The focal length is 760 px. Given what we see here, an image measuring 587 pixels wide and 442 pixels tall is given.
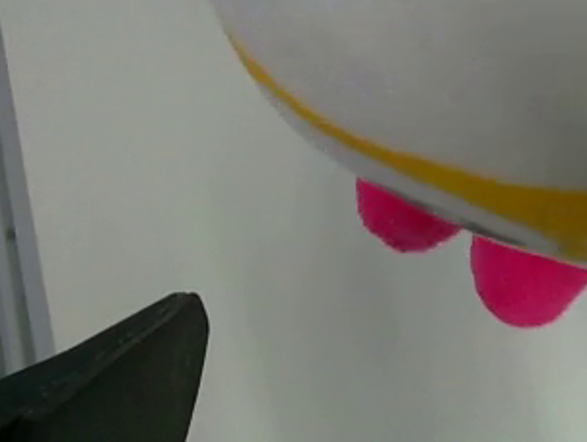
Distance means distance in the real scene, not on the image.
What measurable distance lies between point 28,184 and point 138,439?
0.47 m

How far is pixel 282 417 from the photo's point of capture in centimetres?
47.2

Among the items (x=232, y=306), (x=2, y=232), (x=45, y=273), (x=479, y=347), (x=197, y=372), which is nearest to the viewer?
(x=197, y=372)

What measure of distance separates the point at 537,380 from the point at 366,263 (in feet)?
0.42

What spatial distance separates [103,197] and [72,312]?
0.08 m

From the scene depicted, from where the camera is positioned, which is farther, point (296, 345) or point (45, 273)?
point (45, 273)

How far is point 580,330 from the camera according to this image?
0.44 m

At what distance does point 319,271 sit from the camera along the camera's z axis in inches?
19.32

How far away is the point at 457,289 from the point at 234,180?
0.17 meters

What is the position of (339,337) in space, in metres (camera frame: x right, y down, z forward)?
(0.029, 0.073, 0.476)

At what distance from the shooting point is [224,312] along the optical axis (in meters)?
0.50

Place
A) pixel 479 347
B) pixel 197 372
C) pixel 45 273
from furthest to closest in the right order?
pixel 45 273, pixel 479 347, pixel 197 372

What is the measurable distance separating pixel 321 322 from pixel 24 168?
0.811 feet

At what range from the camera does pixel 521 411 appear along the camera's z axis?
0.44m

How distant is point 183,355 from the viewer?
142mm

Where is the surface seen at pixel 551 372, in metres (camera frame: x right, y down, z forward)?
(0.154, 0.091, 0.439)

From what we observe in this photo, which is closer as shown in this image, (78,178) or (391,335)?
(391,335)

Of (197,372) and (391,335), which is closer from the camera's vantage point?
(197,372)

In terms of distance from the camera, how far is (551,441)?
16.88 inches

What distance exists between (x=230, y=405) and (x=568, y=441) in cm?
20.6

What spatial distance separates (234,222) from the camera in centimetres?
51.4

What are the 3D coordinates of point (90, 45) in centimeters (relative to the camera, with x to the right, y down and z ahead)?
(-14.6, -12.7, 57.9)

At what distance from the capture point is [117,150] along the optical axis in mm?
550
